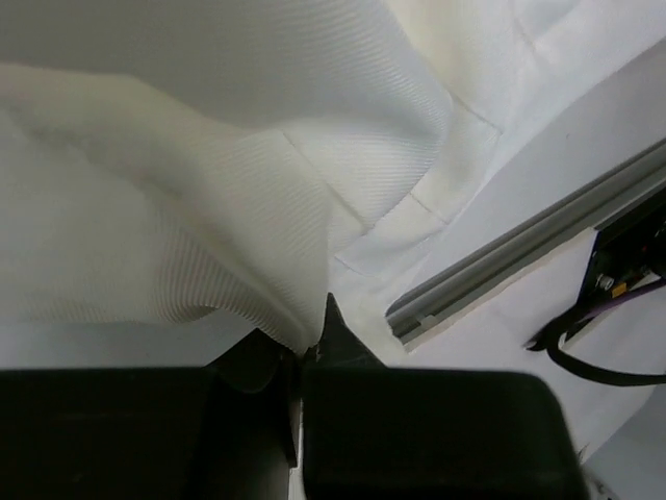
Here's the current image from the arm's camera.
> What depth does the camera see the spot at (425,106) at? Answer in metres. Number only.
0.134
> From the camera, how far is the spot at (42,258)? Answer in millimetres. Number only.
102
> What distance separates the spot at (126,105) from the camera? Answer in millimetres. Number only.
96
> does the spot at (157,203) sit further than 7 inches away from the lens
No
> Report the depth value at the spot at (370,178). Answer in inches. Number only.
5.3
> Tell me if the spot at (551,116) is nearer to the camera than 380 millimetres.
Yes
